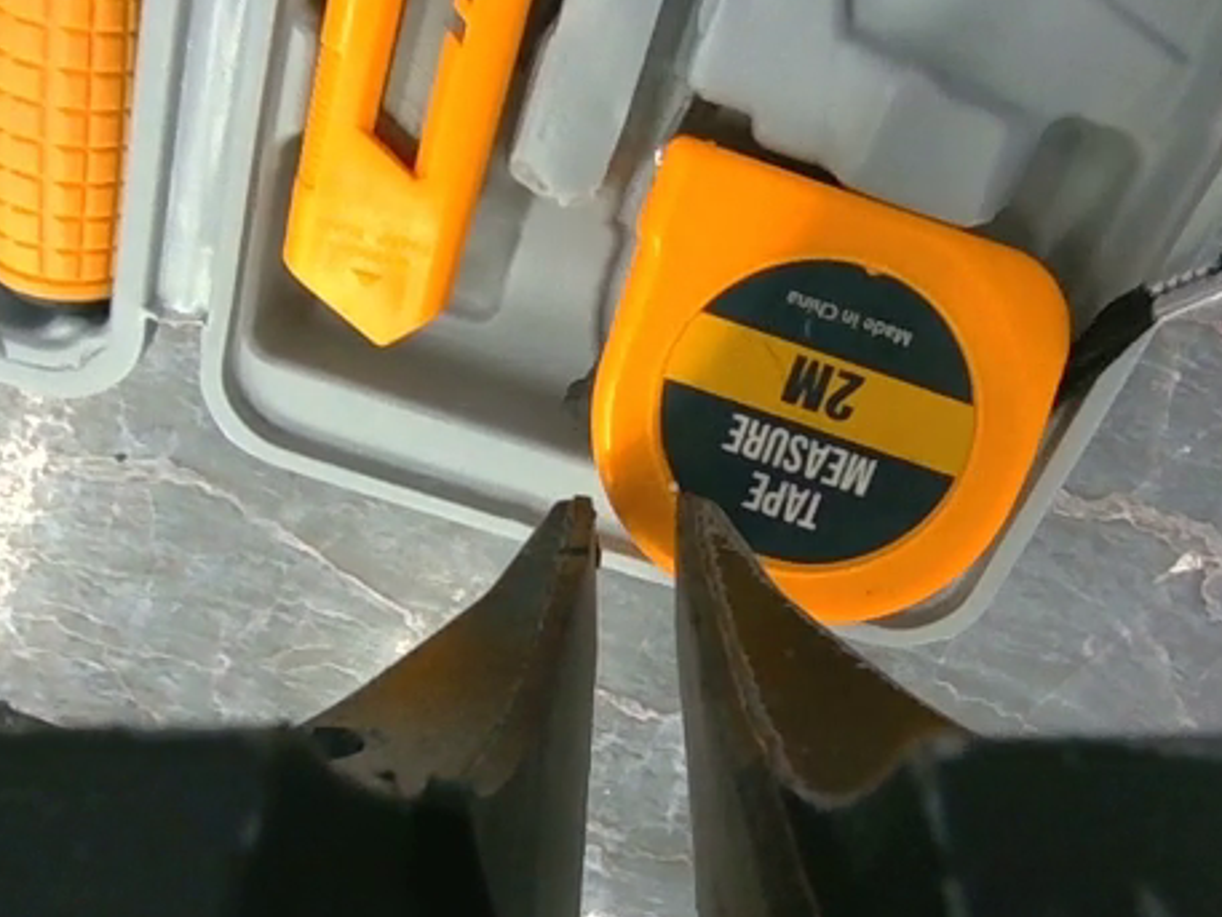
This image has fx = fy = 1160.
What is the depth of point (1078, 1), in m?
0.149
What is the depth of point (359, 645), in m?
0.217
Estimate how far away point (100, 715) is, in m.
0.229
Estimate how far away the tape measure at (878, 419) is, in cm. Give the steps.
True span ≈ 5.4 cm
Opposite edges: (613, 331), (1027, 469)
Span in the image = √((1027 − 613)² + (469 − 331)²) = 436 px
Depth = focal length × true span ÷ span in the image = 1160 × 5.4 ÷ 436 = 14.4 cm
